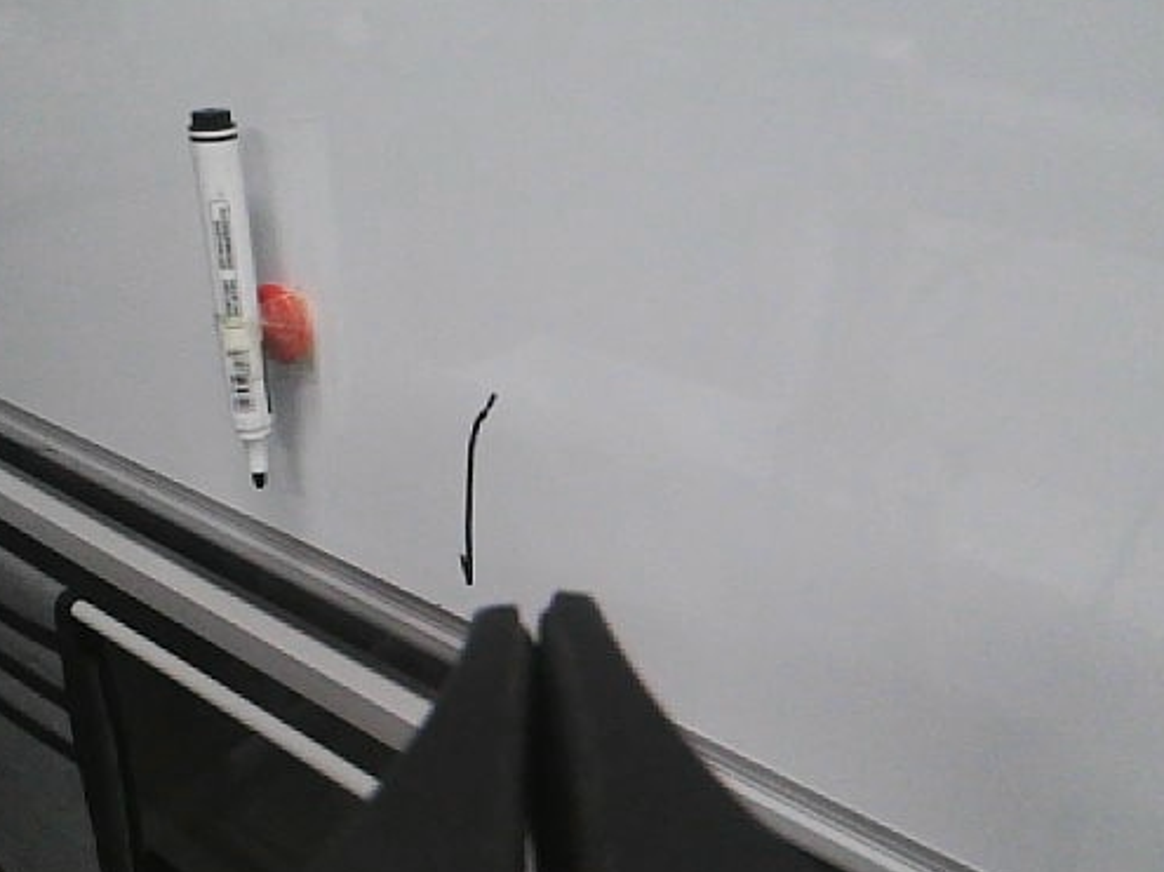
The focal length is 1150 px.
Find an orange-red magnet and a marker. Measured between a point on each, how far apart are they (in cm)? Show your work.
Orange-red magnet: pixel (285, 323), depth: about 40.5 cm
Marker: pixel (229, 294), depth: about 39.6 cm
Difference in the image plane: about 1.9 cm
Depth difference = 40.5 - 39.6 = 0.9 cm
Straight-line distance = sqrt(difference in the image plane^2 + depth difference^2) = sqrt(1.9^2 + 0.9^2) = 2.1 cm
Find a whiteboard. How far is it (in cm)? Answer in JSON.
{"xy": [882, 189], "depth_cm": 26.4}
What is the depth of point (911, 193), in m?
0.261
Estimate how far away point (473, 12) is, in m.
0.319
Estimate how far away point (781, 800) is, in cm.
33.7
